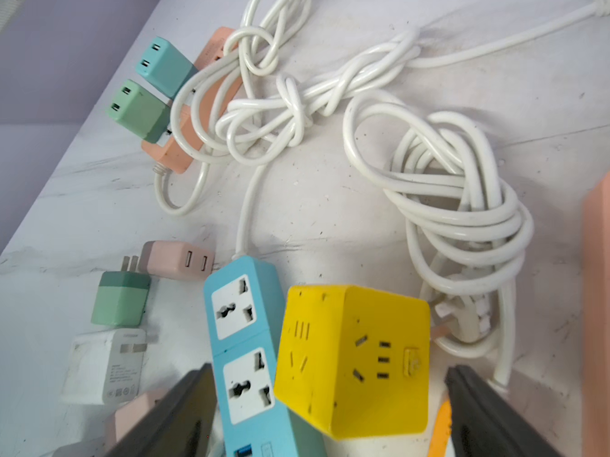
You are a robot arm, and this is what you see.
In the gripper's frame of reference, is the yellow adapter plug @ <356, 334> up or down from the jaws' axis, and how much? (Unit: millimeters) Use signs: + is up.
-22

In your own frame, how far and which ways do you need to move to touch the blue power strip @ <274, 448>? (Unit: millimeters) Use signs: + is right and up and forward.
[-31, -107, 38]

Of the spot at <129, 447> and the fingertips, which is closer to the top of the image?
the fingertips

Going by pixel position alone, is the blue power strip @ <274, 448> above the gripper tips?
no

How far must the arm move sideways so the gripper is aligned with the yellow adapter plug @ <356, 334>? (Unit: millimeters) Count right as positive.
13

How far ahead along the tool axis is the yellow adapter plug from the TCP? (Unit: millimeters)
38

